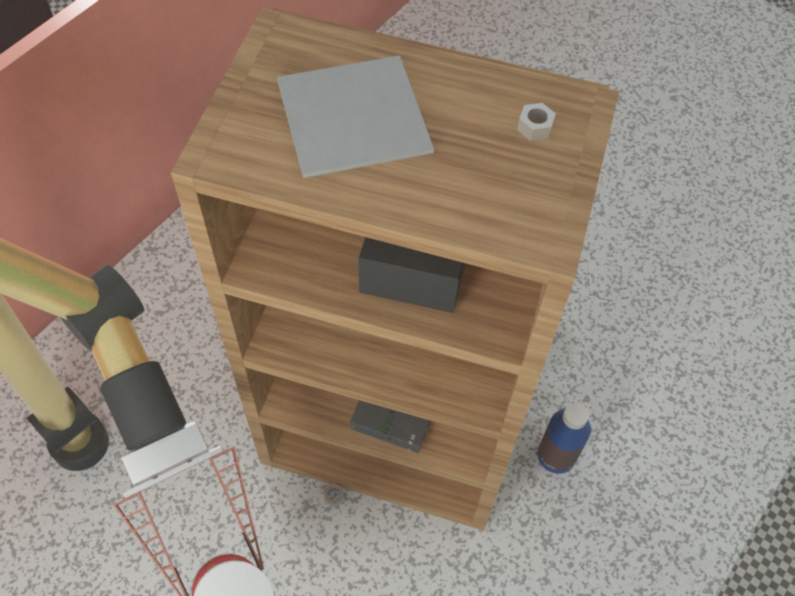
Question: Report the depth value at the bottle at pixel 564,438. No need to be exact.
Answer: 1141 millimeters

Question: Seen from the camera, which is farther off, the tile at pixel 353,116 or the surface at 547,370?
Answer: the surface at 547,370

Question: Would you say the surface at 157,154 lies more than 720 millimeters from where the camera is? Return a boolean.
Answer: true

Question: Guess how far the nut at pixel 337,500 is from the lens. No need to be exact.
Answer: 1190 millimeters

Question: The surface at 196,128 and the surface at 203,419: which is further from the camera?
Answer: the surface at 203,419

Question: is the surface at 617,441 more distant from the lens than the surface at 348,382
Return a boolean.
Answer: true

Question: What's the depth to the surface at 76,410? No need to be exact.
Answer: 1139 millimeters

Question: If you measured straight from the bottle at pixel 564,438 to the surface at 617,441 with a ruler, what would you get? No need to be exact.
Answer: 152 millimeters

